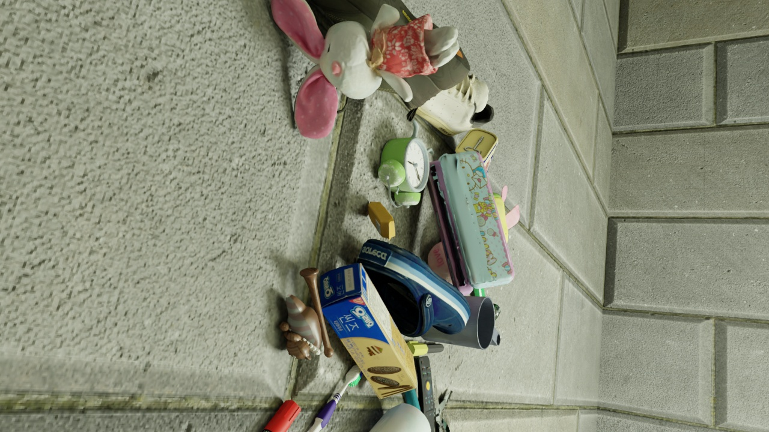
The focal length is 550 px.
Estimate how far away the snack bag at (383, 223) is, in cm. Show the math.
Opposite edges: (370, 201), (393, 237)
Real span across the line of sight ≈ 5.5 cm
Span in pixels = √((393 - 370)² + (237 - 201)²) = 43 px
Distance from the camera = focal length · real span / span in pixels = 550 · 5.5 / 43 = 70.3 cm
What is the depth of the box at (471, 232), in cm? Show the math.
Opposite edges: (449, 154), (485, 288)
Real span across the line of sight ≈ 21.5 cm
Span in pixels = √((485 - 449)² + (288 - 154)²) = 139 px
Distance from the camera = focal length · real span / span in pixels = 550 · 21.5 / 139 = 85.1 cm
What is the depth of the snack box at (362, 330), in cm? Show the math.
Opposite edges: (332, 270), (401, 393)
Real span across the line of sight ≈ 18.0 cm
Span in pixels = √((401 - 332)² + (393 - 270)²) = 141 px
Distance from the camera = focal length · real span / span in pixels = 550 · 18.0 / 141 = 70.2 cm
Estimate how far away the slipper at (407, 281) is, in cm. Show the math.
Opposite edges: (361, 248), (460, 331)
Real span across the line of sight ≈ 17.9 cm
Span in pixels = √((460 - 361)² + (331 - 248)²) = 129 px
Distance from the camera = focal length · real span / span in pixels = 550 · 17.9 / 129 = 76.3 cm
